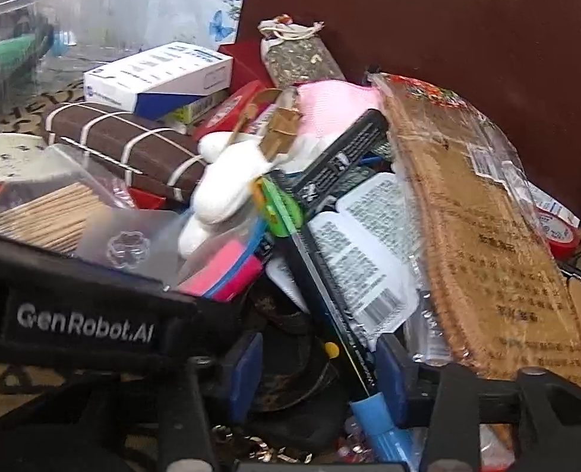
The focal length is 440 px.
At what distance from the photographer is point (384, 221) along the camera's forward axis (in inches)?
7.95

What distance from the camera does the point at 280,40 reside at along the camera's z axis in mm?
374

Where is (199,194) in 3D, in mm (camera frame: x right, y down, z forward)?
(-42, -19, 200)

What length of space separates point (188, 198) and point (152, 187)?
2.5cm

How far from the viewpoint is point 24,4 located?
12.77 inches

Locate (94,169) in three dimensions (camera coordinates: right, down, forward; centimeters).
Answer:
(-12.9, -4.3, 26.8)

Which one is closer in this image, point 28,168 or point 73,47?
point 28,168

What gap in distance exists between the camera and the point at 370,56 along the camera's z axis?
0.381 metres

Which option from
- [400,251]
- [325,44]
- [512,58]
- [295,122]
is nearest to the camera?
[400,251]

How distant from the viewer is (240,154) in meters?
0.206

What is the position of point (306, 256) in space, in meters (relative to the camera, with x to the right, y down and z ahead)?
(0.006, 0.008, 0.170)

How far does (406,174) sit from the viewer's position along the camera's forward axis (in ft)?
0.674

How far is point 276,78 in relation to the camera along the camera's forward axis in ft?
1.250

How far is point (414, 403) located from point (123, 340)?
0.210 feet

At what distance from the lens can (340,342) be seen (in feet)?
0.532

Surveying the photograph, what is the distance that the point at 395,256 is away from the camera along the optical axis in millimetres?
193

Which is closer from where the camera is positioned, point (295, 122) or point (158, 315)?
point (158, 315)

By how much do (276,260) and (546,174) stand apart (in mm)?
272

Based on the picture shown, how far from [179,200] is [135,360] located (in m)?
0.192

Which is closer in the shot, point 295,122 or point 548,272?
point 548,272

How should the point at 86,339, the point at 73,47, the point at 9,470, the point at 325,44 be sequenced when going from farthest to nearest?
the point at 73,47, the point at 325,44, the point at 86,339, the point at 9,470

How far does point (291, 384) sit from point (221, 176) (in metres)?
0.096
